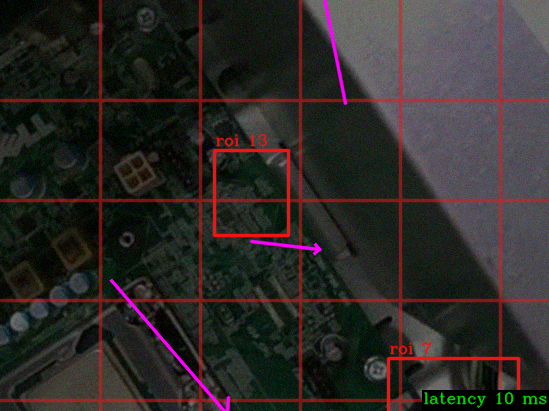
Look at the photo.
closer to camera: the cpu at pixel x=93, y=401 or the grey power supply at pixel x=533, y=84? the grey power supply
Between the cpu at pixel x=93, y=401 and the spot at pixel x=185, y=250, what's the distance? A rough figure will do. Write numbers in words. fifty-four millimetres
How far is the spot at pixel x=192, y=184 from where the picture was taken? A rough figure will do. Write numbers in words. two hundred ten millimetres
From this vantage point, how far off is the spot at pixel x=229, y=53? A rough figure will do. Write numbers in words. two hundred thirteen millimetres
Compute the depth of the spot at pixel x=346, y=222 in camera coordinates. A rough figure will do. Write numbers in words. two hundred fifteen millimetres
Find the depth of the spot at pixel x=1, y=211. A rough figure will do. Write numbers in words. two hundred nineteen millimetres
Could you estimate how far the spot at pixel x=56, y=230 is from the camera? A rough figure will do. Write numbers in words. two hundred eighteen millimetres
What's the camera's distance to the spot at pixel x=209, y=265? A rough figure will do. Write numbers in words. two hundred seventeen millimetres
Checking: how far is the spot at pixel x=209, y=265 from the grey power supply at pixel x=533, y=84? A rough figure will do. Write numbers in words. one hundred fifty-three millimetres
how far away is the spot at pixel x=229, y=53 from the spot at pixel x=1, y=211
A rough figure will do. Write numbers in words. eighty-nine millimetres
